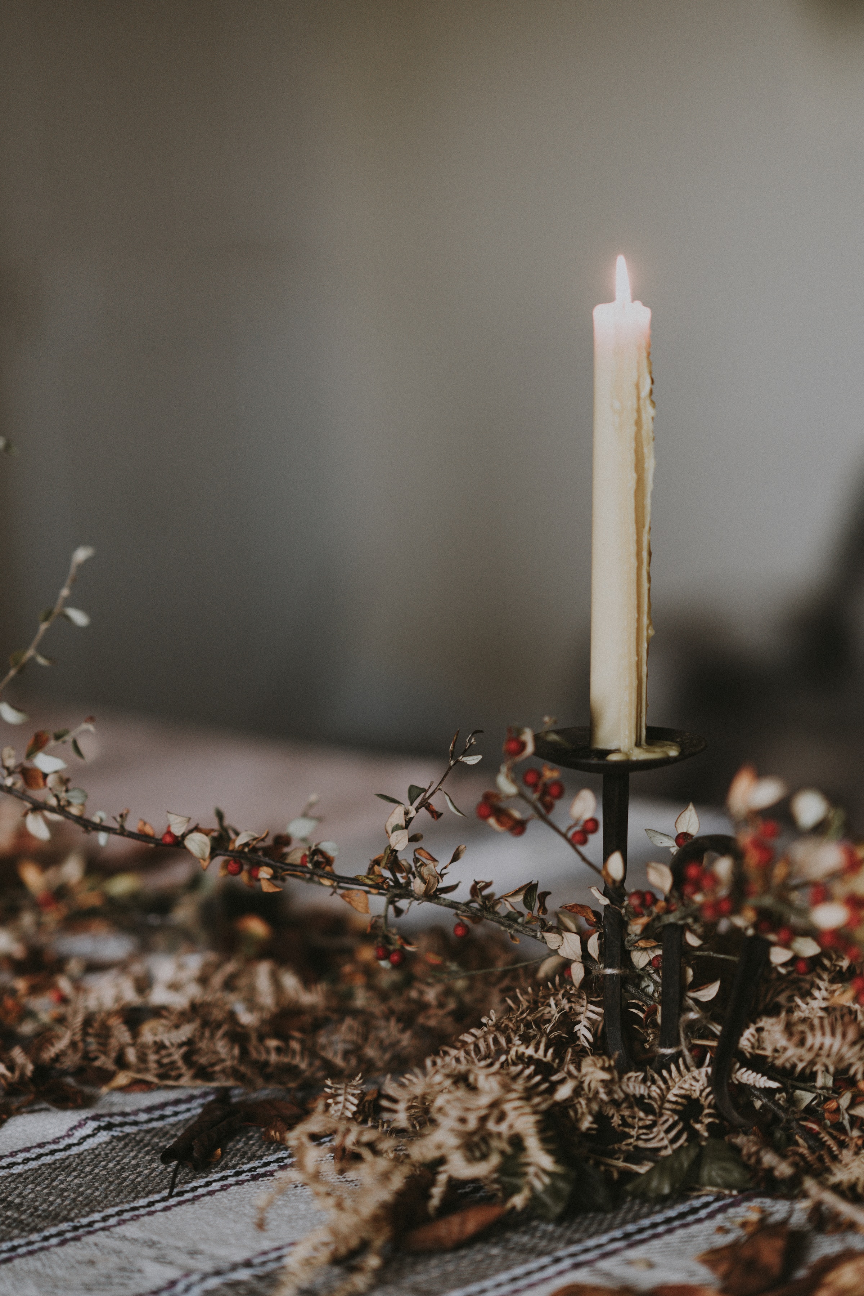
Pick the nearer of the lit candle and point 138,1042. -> the lit candle
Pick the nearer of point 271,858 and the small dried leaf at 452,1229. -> the small dried leaf at 452,1229
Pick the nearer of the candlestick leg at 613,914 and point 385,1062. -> the candlestick leg at 613,914
